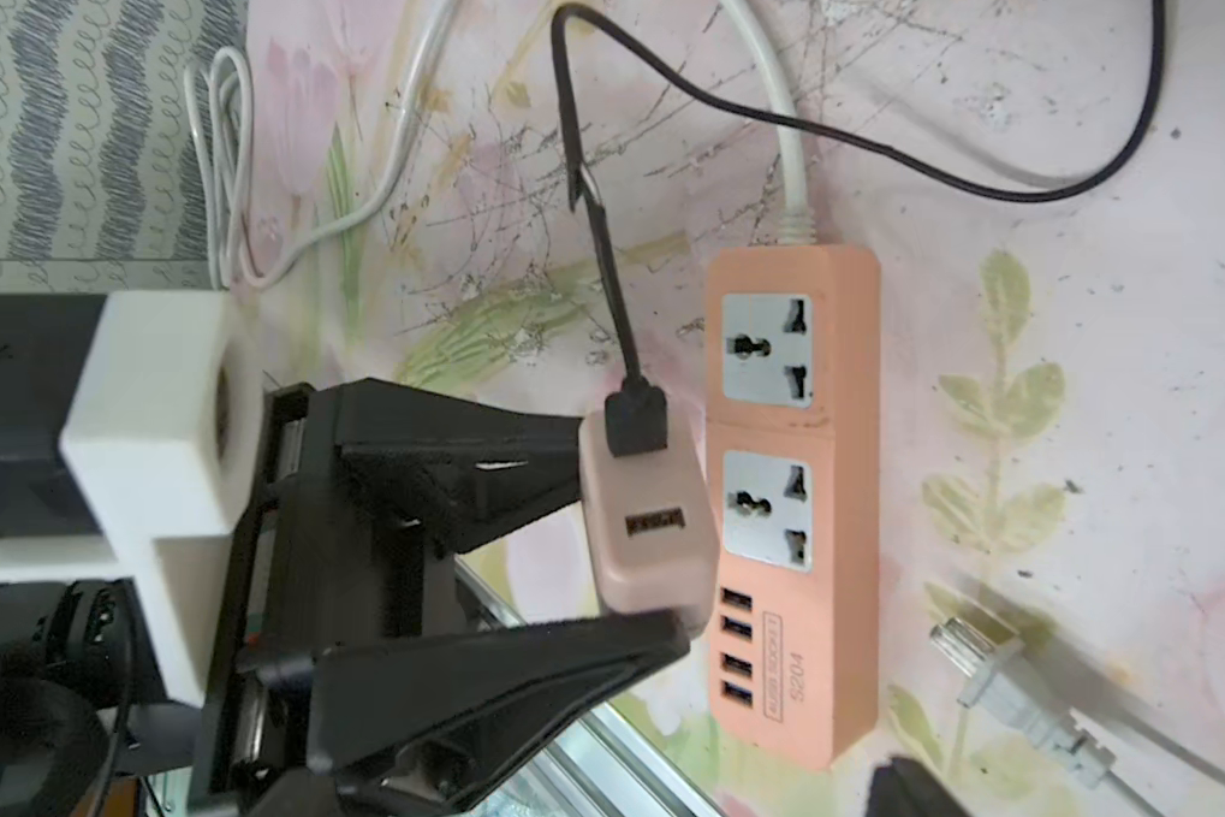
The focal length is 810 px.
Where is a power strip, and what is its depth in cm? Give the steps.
Position in the image: (794, 515)
Edges: (788, 757), (792, 245)
Apparent span = √((792 - 788)² + (757 - 245)²) = 512 px
Actual span ≈ 15.7 cm
Distance = focal length × actual span / apparent span = 810 × 15.7 / 512 = 24.8 cm
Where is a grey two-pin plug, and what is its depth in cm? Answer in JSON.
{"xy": [998, 684], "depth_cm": 22.7}
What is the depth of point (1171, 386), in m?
0.213
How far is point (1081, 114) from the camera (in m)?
0.224
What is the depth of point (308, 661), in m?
0.175
